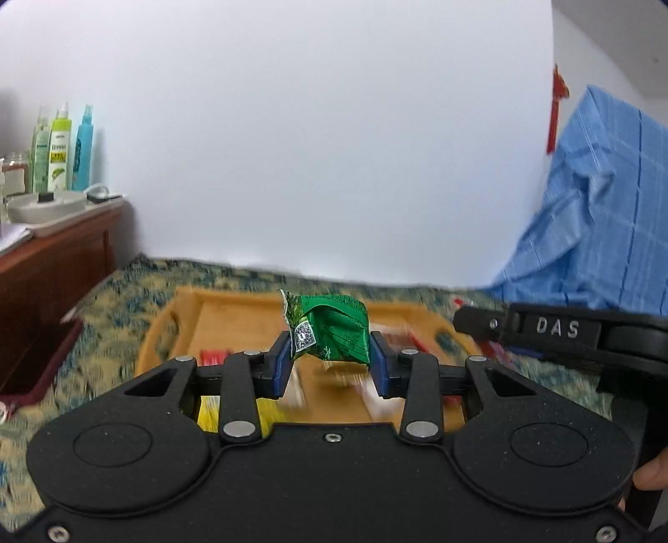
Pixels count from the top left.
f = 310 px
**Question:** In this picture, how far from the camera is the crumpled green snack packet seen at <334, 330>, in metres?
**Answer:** 0.148

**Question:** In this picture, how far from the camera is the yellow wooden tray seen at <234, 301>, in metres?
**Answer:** 0.418

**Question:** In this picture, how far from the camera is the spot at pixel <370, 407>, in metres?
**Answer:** 0.261

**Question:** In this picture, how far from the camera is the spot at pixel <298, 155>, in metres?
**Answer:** 0.613

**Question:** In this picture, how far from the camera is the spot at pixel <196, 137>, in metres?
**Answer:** 0.565

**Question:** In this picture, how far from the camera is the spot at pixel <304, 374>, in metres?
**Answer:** 0.310

